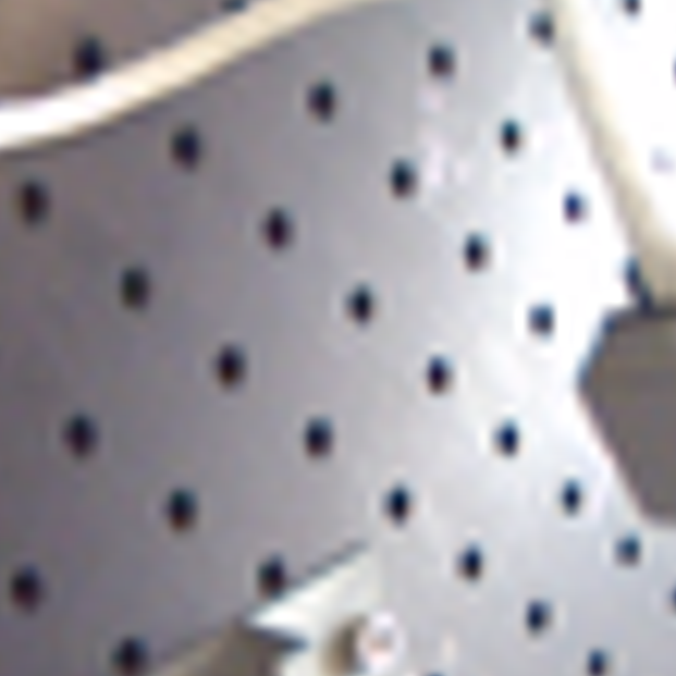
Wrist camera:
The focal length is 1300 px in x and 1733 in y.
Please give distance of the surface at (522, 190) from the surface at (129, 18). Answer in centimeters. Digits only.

10.7

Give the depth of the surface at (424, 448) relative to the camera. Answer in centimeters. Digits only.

29.3

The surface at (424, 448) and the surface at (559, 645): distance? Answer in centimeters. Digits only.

5.8

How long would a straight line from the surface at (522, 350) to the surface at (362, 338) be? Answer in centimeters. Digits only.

4.8

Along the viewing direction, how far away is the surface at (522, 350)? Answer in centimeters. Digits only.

31.1

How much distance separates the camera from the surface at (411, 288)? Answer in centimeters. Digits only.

29.1

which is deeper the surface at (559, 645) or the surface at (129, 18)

surface at (559, 645)

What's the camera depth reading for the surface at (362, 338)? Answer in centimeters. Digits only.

28.3

